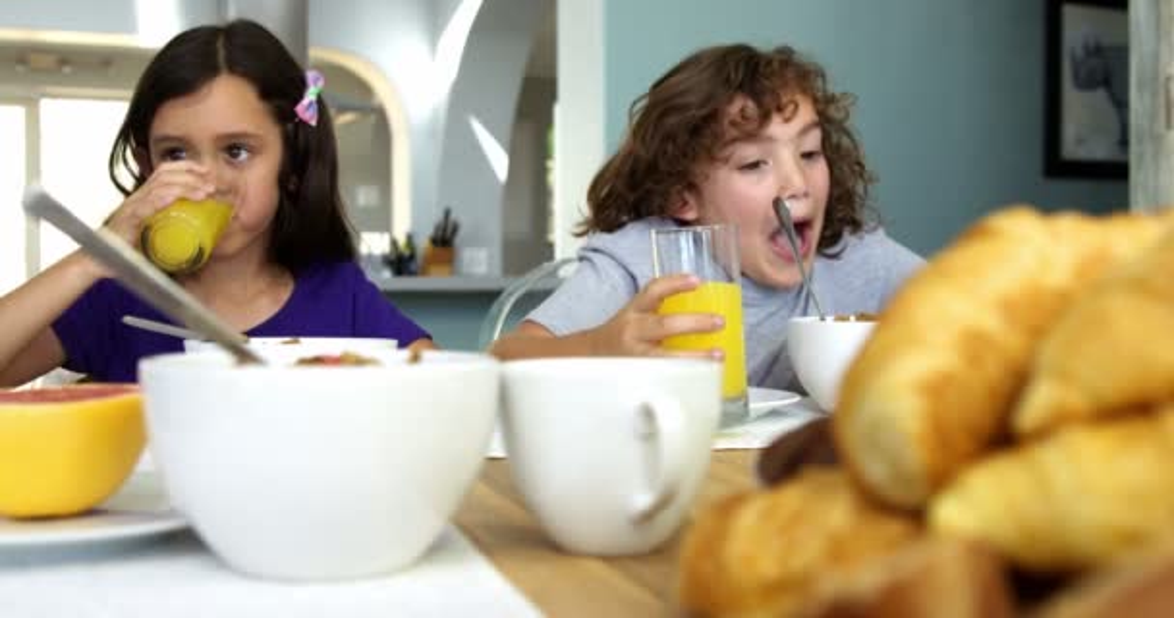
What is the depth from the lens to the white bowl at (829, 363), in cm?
96.8
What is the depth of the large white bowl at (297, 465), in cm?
42.0
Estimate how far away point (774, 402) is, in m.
1.035
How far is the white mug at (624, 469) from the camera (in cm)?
46.6
